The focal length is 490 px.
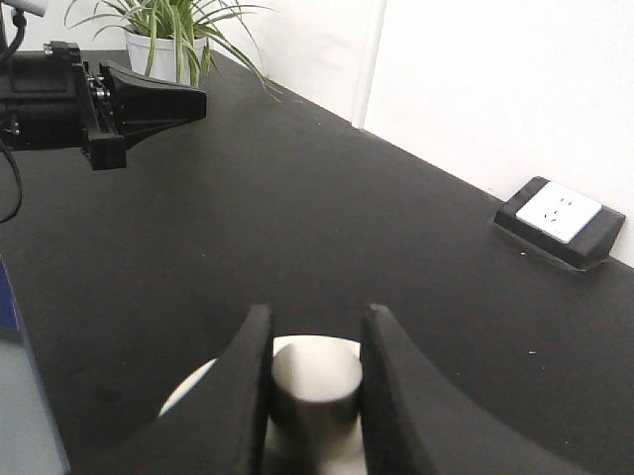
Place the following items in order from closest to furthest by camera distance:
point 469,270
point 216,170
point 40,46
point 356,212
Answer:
point 469,270 < point 356,212 < point 216,170 < point 40,46

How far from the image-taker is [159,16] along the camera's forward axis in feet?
3.26

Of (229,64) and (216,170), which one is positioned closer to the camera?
(216,170)

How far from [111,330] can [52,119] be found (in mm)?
240

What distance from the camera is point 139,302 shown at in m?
0.51

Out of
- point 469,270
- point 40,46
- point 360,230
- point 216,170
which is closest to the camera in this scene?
point 469,270

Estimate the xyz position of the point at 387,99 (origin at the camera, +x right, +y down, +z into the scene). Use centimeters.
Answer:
(14.3, -25.8, 102.9)

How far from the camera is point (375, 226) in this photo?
724 millimetres

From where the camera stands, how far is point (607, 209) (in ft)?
2.34

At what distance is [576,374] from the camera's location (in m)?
0.51

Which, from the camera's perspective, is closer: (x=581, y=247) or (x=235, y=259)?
(x=235, y=259)

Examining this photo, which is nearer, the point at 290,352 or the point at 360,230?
the point at 290,352

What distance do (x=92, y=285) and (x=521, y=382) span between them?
0.46 meters

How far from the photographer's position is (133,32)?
1.07 meters

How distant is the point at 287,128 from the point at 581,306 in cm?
65.3

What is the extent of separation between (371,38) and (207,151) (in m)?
0.43

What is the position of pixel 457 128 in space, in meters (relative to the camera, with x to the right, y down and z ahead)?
(0.255, -0.173, 0.907)

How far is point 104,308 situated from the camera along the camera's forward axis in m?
0.50

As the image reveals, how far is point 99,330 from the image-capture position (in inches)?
18.56

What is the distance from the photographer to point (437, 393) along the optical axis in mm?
80

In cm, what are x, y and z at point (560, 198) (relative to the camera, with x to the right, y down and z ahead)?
(36.3, -3.4, 74.1)

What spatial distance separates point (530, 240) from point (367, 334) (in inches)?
27.37

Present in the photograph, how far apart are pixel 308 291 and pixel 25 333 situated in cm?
28.8
